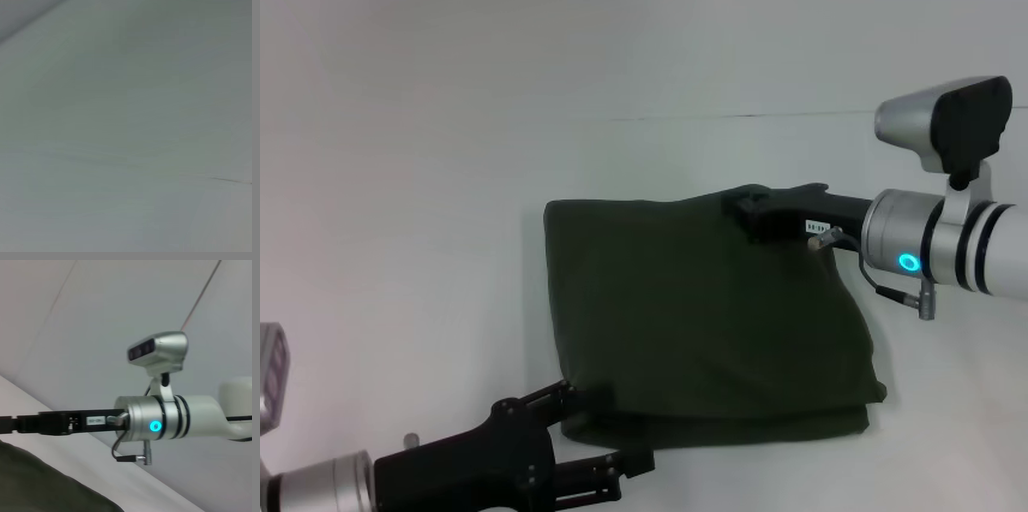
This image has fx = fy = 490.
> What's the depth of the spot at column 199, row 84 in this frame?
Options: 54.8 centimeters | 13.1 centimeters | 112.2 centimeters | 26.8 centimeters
54.8 centimeters
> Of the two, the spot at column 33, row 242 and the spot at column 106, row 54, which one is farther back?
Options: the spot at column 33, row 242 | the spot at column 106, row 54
the spot at column 106, row 54
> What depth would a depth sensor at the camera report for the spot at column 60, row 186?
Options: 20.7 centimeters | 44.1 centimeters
44.1 centimeters
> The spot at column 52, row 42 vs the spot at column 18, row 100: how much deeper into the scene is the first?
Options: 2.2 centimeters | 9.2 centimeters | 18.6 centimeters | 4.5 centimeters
18.6 centimeters
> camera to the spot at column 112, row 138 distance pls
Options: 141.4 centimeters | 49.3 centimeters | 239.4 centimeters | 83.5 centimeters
49.3 centimeters
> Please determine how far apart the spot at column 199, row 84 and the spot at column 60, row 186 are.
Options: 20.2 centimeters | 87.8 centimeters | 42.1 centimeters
20.2 centimeters
